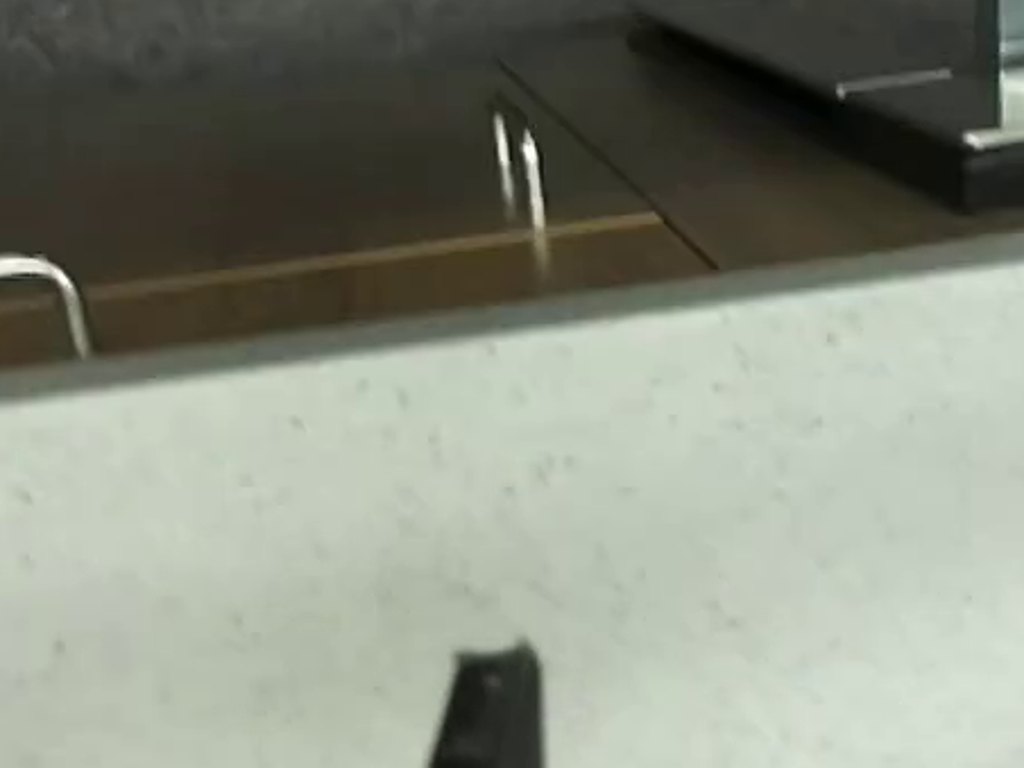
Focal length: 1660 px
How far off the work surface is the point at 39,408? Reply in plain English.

It's 0.0 cm up.

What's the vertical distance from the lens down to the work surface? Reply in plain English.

The camera is at 35.3 cm.

